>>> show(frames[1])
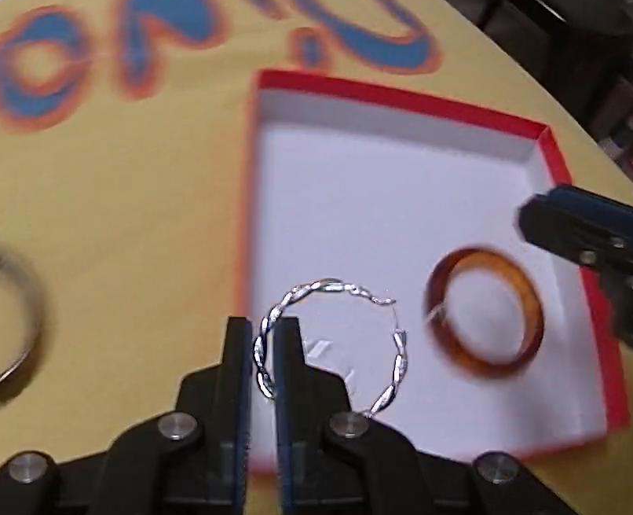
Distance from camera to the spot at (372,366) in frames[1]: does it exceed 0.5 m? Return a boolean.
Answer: False
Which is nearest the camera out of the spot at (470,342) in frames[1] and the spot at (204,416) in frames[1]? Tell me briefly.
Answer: The closer one is the spot at (204,416) in frames[1].
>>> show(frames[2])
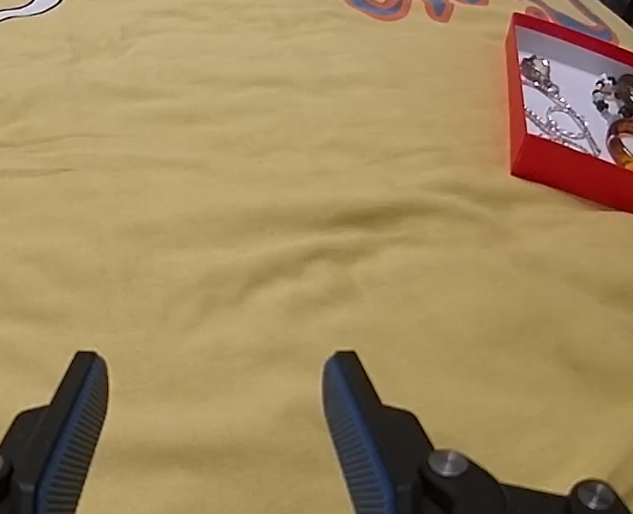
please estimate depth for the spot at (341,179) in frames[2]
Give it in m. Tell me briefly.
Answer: Around 0.327 m.
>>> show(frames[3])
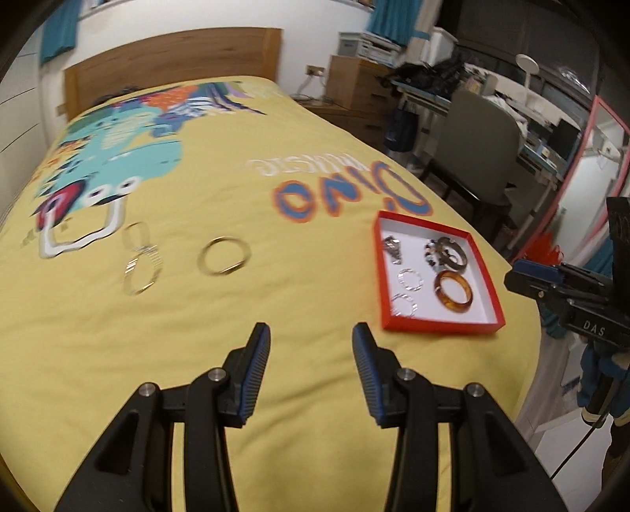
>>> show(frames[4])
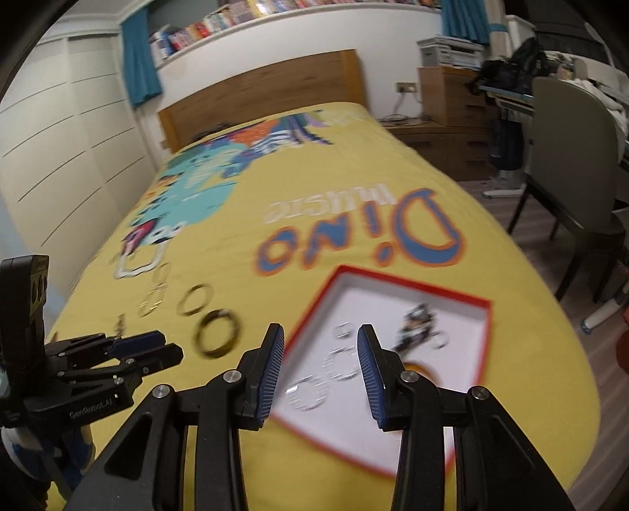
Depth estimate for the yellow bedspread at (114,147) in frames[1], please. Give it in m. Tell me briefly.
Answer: 0.247 m, roughly.
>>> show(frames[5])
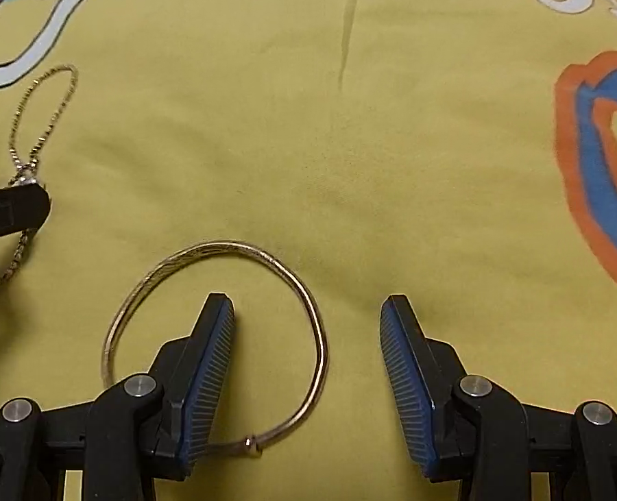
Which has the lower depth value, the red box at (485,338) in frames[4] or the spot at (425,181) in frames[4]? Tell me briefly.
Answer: The red box at (485,338) in frames[4] is closest.
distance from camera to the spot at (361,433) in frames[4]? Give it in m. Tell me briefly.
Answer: Somewhere near 0.199 m.
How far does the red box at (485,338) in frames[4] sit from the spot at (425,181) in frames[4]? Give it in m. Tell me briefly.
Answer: Best guess: 0.435 m.
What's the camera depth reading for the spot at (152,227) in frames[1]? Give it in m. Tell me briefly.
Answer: Estimated at 0.232 m.
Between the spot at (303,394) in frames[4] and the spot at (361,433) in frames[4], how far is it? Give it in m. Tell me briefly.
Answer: Approximately 0.079 m.
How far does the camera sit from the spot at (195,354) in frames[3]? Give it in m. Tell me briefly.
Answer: Somewhere near 0.229 m.
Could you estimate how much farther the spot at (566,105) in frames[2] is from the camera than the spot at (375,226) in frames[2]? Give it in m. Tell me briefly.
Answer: Looks like 0.117 m.
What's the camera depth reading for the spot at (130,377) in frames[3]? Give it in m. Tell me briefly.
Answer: 0.192 m, roughly.
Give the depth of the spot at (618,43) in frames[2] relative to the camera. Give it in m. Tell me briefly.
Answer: The camera is 0.526 m from the spot at (618,43) in frames[2].
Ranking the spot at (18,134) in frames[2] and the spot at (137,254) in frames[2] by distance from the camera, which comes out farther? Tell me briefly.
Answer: Farther: the spot at (18,134) in frames[2]
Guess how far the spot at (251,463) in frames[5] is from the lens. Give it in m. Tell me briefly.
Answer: 0.103 m from the camera.
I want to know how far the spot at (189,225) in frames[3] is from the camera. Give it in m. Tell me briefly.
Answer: Maybe 0.347 m.
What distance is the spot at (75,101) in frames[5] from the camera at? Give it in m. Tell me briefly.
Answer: I'd say 0.182 m.
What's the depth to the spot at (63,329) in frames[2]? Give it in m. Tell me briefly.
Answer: Approximately 0.250 m.
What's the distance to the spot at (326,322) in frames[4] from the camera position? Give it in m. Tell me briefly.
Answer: About 0.306 m from the camera.
